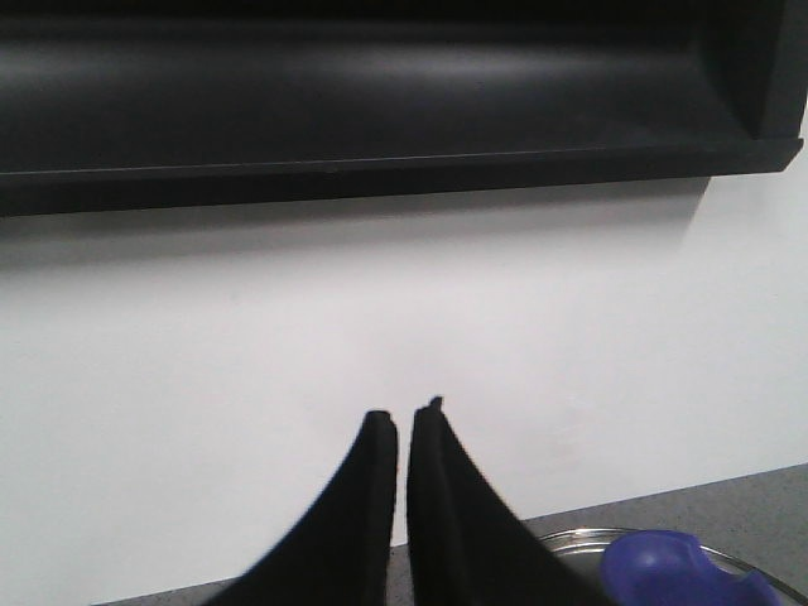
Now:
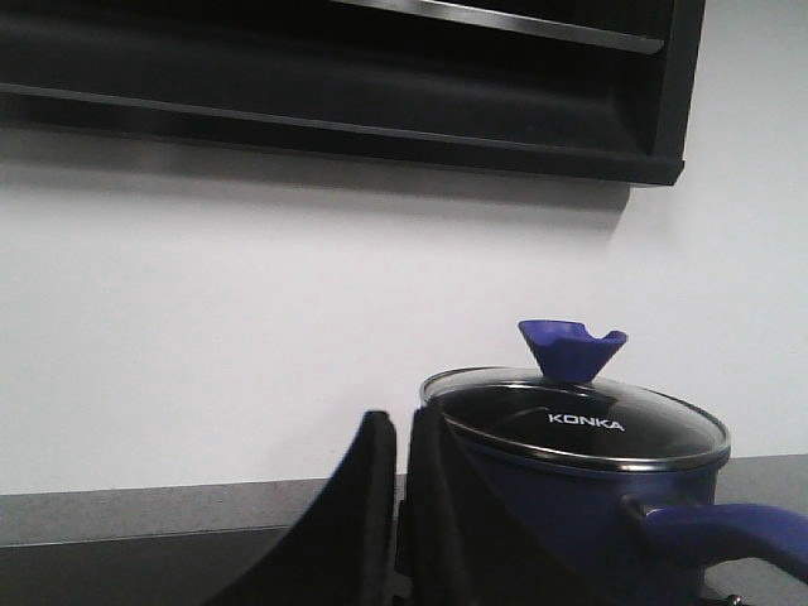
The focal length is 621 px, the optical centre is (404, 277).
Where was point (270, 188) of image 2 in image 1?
[224, 234]
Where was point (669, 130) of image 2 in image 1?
[784, 97]
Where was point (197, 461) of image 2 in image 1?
[185, 561]
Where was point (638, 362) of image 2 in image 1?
[716, 376]
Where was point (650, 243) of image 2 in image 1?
[739, 229]
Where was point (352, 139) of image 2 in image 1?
[325, 180]
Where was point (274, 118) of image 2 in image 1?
[204, 170]
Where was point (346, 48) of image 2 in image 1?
[303, 29]
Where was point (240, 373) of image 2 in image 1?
[221, 461]
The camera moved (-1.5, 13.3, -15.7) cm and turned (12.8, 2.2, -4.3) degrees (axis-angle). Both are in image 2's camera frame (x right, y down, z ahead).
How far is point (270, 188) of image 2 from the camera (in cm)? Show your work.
In image 1: (224, 234)
Lens distortion: small
With the camera's turn undone = (224, 234) rotated by (-12.8, -2.2, 4.3) degrees = (195, 359)
Parallax in y = 359 - 188 = 171 px
Pixels from centre = 359 - 277 = 82 px
Depth = (focal length · move down - pixels from centre · move ahead) / parallax = (621 · 13.3 - 82 · (-15.7)) / 171 = (8259.3 - (-1287.4)) / 171 = 9546.7 / 171 = 55.8 cm
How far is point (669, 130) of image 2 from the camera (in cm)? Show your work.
In image 1: (784, 97)
Lens distortion: small
With the camera's turn undone = (784, 97) rotated by (-12.8, -2.2, 4.3) degrees = (747, 269)
Parallax in y = 269 - 130 = 139 px
Pixels from centre = 269 - 277 = -8 px
Depth = (focal length · move down - pixels from centre · move ahead) / parallax = (621 · 13.3 - (-8) · (-15.7)) / 139 = (8259.3 - 125.6) / 139 = 8133.7 / 139 = 58.5 cm
